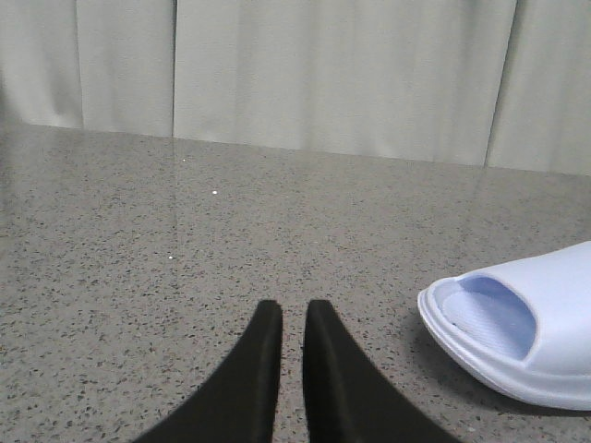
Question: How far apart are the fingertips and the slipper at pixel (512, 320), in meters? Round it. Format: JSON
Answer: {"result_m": 0.18}

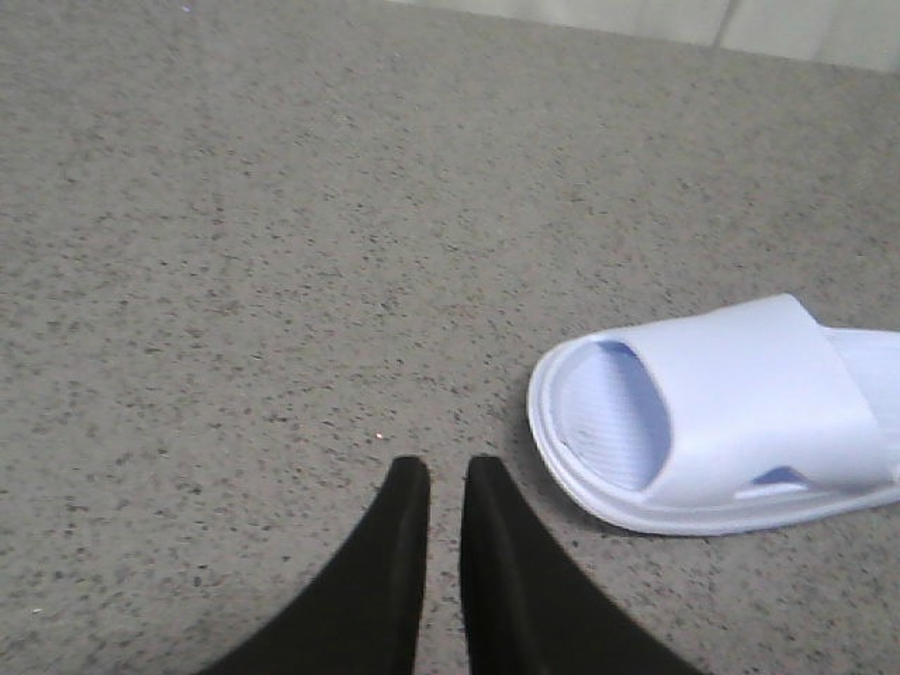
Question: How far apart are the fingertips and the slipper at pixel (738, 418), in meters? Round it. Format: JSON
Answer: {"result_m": 0.18}

